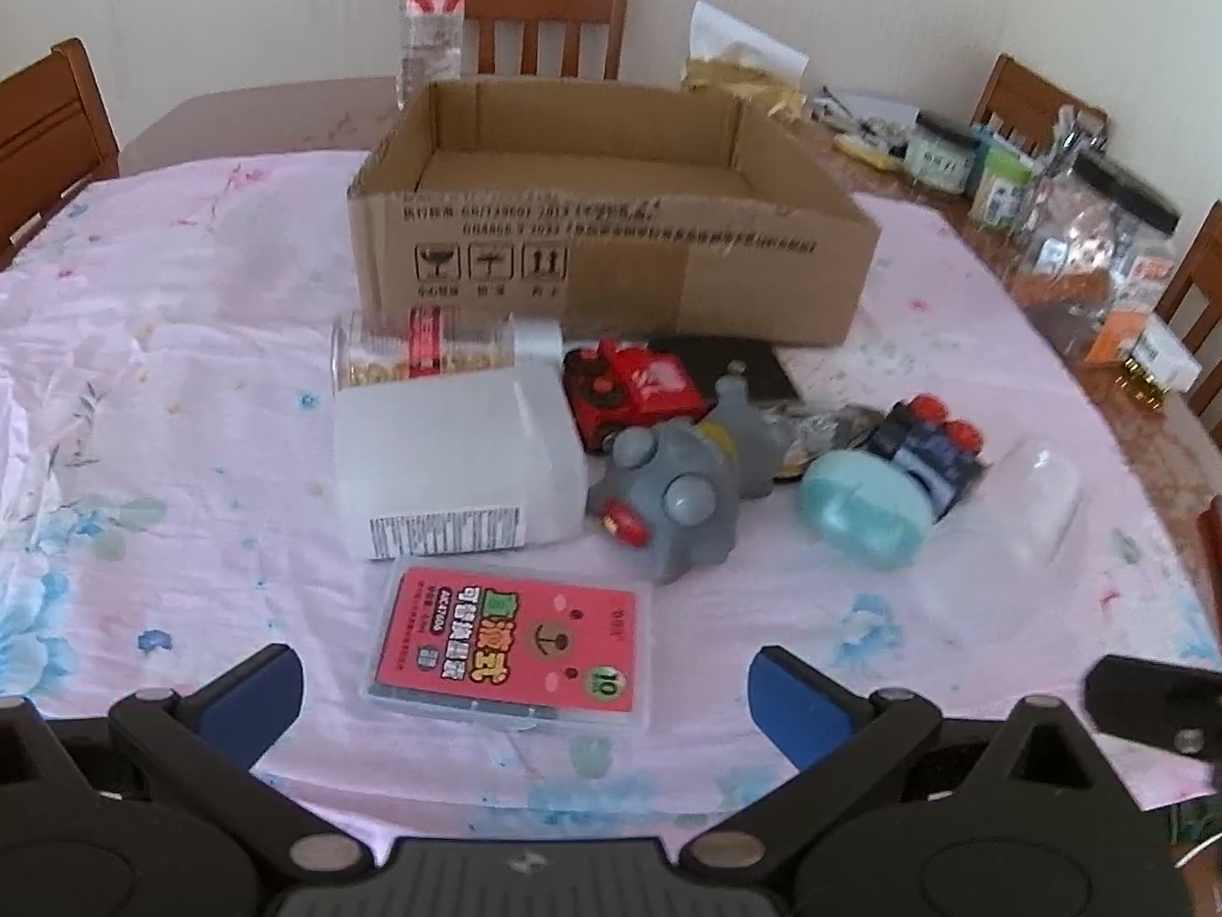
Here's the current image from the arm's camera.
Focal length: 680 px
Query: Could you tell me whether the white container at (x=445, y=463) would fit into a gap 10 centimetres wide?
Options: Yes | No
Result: Yes
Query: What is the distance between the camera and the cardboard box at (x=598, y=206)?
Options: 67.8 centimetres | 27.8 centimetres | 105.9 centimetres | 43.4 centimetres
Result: 27.8 centimetres
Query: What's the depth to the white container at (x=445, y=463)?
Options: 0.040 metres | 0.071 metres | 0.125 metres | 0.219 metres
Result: 0.219 metres
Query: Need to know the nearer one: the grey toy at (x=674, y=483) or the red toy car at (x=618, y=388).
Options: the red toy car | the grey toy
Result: the grey toy
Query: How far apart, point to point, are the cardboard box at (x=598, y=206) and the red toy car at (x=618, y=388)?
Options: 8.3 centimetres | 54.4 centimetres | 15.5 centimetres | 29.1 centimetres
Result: 8.3 centimetres
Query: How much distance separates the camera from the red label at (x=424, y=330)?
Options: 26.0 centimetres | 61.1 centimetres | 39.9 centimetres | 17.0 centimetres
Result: 26.0 centimetres
